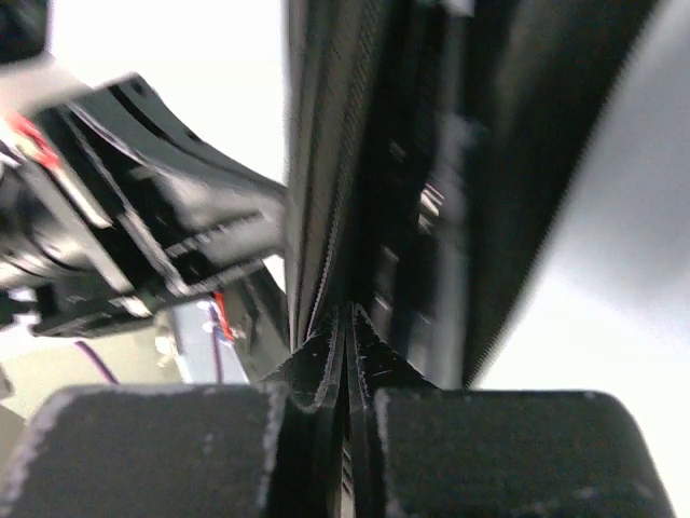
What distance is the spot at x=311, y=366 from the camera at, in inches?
3.4 inches
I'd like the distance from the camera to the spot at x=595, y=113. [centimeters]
10.3 centimeters
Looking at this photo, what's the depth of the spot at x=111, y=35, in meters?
0.511 meters
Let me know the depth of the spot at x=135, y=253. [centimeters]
20.5 centimeters
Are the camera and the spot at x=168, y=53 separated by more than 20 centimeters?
yes
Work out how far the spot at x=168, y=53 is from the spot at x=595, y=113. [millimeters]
456 millimeters
